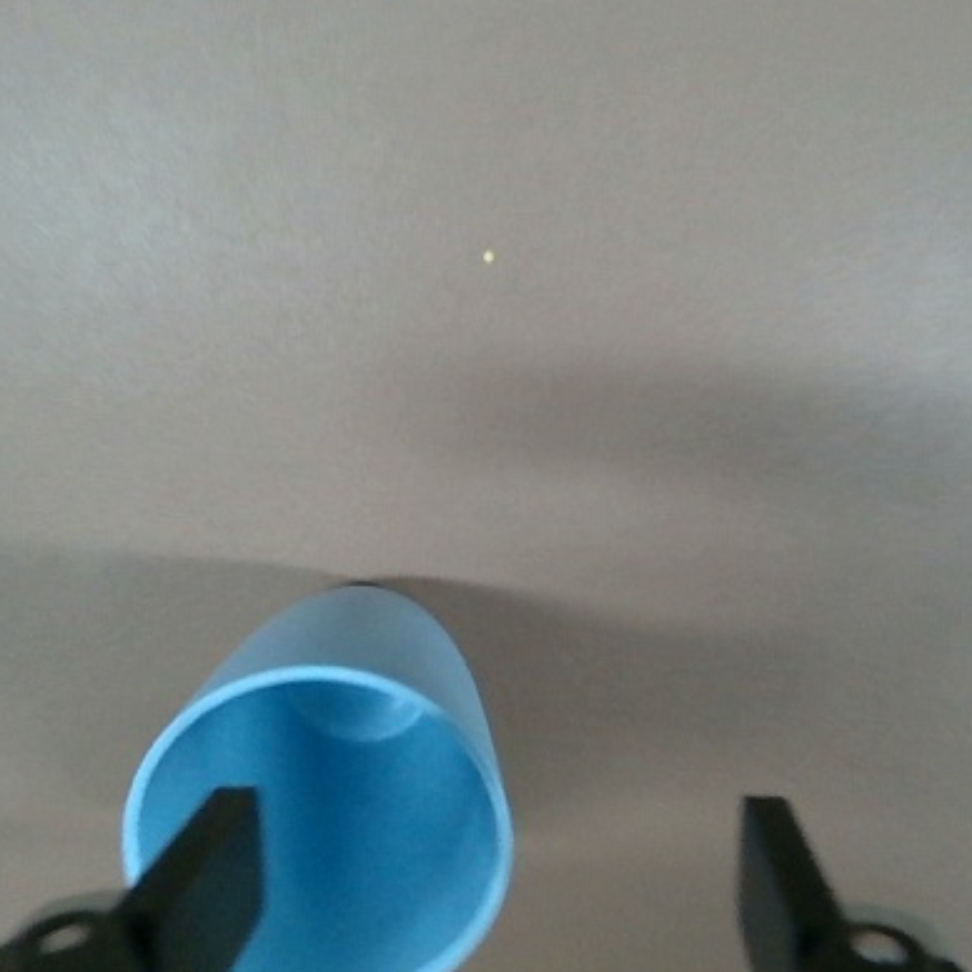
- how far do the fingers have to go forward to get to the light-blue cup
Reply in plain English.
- Roughly 14 cm ahead of the tips.
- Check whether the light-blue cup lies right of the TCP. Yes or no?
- No.
